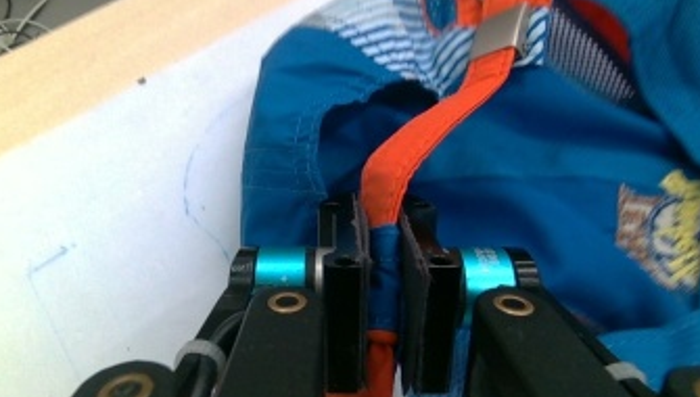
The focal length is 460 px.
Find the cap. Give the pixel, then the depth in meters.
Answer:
[556,170], 0.152 meters

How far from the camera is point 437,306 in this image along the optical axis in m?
0.079

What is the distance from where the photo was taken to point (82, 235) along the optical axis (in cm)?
14.1

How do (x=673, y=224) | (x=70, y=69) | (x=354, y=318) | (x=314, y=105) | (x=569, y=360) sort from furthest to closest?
(x=70, y=69), (x=673, y=224), (x=314, y=105), (x=354, y=318), (x=569, y=360)

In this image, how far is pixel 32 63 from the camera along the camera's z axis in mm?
197

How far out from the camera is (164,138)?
0.158m

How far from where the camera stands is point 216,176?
0.499 ft

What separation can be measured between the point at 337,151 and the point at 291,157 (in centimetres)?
2.4

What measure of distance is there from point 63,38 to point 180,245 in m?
0.134

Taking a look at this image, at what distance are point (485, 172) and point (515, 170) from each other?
0.045 feet

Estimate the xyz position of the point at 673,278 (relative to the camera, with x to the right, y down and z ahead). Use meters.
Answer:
(0.099, 0.025, 0.141)

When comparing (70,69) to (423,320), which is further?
(70,69)

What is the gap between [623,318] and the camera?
4.70 inches

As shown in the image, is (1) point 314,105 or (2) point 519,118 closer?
(1) point 314,105

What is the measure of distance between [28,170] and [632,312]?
0.190 meters

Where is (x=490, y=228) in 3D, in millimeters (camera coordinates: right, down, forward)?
(40, 9, 131)

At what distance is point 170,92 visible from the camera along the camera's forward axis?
0.167 m

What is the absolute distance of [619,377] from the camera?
0.061 metres
